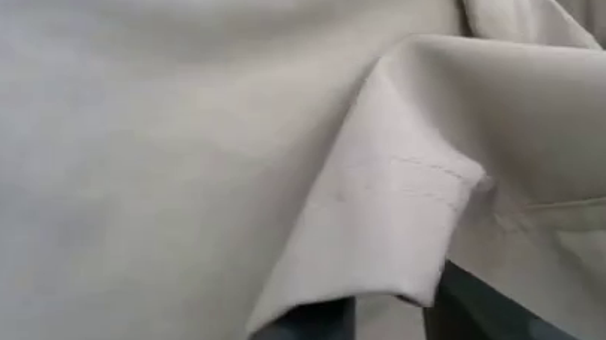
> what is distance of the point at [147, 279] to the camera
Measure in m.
0.117
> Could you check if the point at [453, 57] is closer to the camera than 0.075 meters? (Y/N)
N
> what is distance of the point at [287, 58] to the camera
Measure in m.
0.123
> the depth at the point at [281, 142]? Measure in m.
0.123
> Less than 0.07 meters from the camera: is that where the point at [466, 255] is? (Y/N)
N
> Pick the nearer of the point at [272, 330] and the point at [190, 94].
point at [272, 330]
